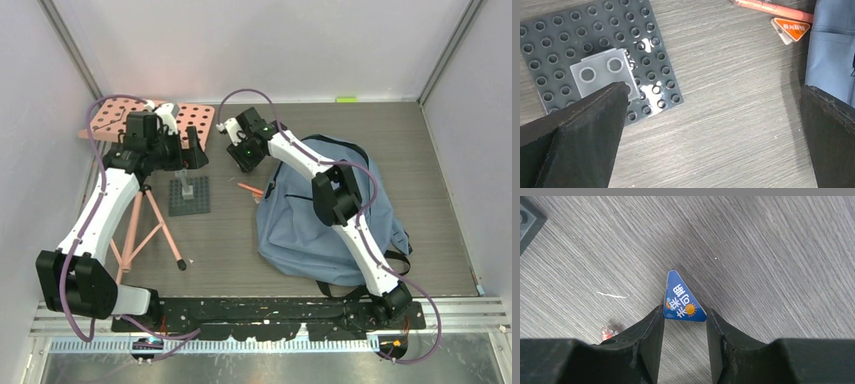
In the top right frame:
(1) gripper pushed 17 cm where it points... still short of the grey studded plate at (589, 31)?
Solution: No
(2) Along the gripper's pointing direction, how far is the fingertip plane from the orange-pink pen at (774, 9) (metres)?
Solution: 0.191 m
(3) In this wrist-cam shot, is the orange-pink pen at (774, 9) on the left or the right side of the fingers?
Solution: Right
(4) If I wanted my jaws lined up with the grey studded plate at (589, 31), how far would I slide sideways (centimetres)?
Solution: 12.2 cm to the left
